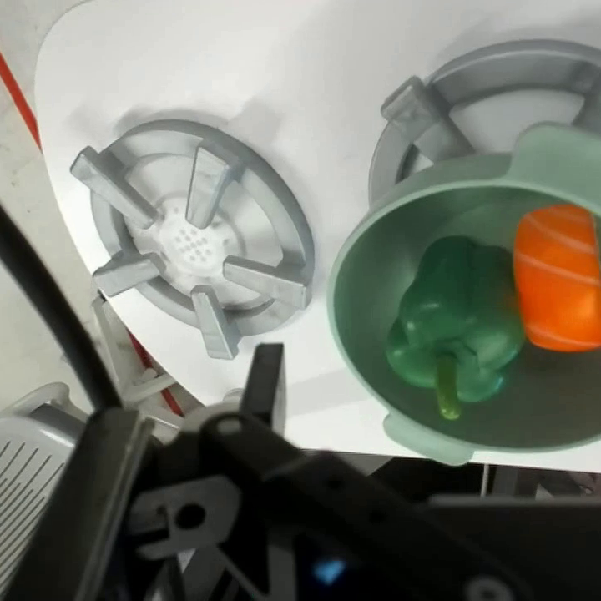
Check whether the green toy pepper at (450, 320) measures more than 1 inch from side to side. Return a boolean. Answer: True
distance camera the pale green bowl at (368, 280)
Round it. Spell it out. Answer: Ten inches.
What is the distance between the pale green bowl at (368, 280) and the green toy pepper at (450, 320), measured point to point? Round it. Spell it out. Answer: Two inches.
